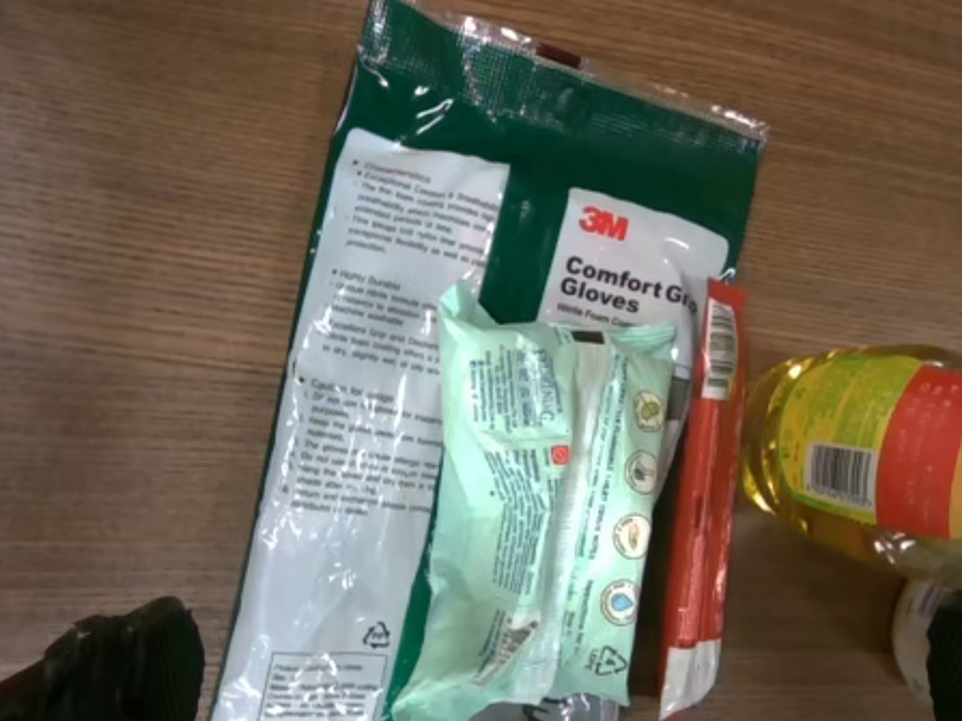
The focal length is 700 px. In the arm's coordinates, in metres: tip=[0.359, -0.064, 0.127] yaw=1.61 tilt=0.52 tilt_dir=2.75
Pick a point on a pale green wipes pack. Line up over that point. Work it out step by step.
Pale green wipes pack: pixel (545, 517)
Spot straight below the gripper: (478, 512)
Error right in the image ~ 0.018 m
Error up in the image ~ -0.001 m
Image right, in the arm's axes = (cos(yaw), sin(yaw)) = (cos(1.61), sin(1.61)) = (-0.039, 0.999)
Image up, in the arm's axes = (-sin(yaw), cos(yaw)) = (-0.999, -0.039)
Move = error right * image right + error up * image up = 0.018 * (-0.039, 0.999) + (-0.001) * (-0.999, -0.039) = (0.000, 0.018) m
New position = tip + move = (0.359, -0.064) + (0.000, 0.018) = (0.359, -0.046) m
Length of the move = sqrt(0.000**2 + 0.018**2) = 0.018 m
Lined up before the move (within 0.02 m)? 0.018 < 0.02, so yes
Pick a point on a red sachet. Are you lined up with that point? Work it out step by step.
Red sachet: pixel (704, 496)
Spot straight below the gripper: (478, 512)
Error right in the image ~ 0.077 m
Error up in the image ~ 0.000 m
Image right, in the arm's axes = (cos(yaw), sin(yaw)) = (cos(1.61), sin(1.61)) = (-0.039, 0.999)
Image up, in the arm's axes = (-sin(yaw), cos(yaw)) = (-0.999, -0.039)
Move = error right * image right + error up * image up = 0.077 * (-0.039, 0.999) + 0.000 * (-0.999, -0.039) = (-0.003, 0.077) m
New position = tip + move = (0.359, -0.064) + (-0.003, 0.077) = (0.356, 0.013) m
Length of the move = sqrt((-0.003)**2 + 0.077**2) = 0.077 m
Lined up (within 0.02 m)? 0.077 >= 0.02, so no
